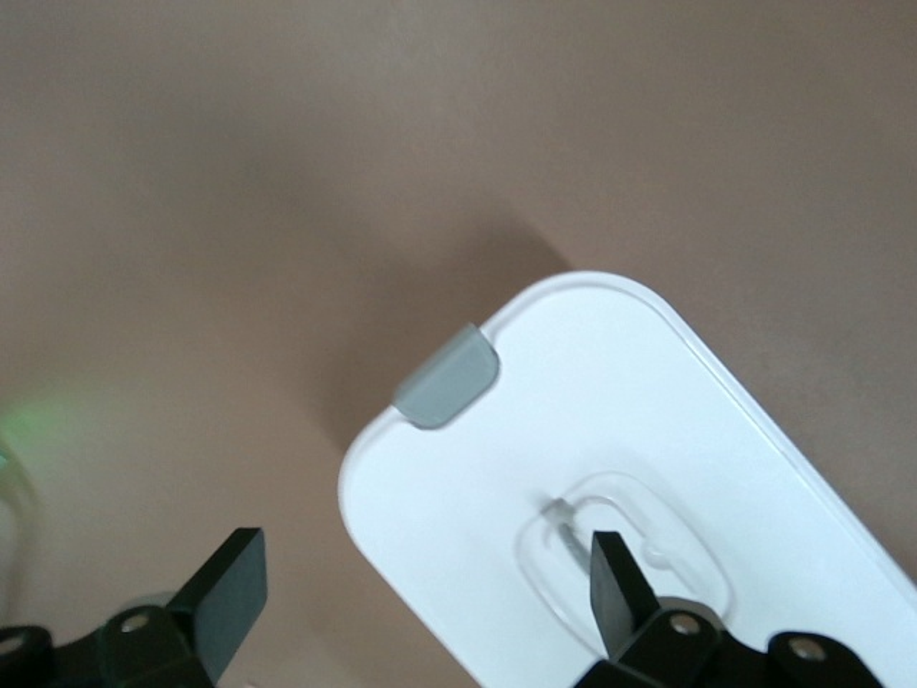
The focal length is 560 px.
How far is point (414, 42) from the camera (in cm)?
43.0
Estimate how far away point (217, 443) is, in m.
0.51
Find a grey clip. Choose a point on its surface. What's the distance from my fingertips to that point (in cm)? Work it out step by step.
Where the fingertips would meet: pixel (428, 560), depth ≈ 16.4 cm
Grey clip: pixel (450, 377), depth ≈ 31.1 cm
Ahead = object depth − fingertip depth = 31.1 − 16.4 = 14.7 cm
Right of the fingertips ≈ 0.3 cm
Down from the fingertips ≈ -4.7 cm
Distance = √(ahead² + right² + down²) = √(14.7² + 0.3² + (-4.7)²) = 15.4 cm
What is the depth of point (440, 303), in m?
0.46
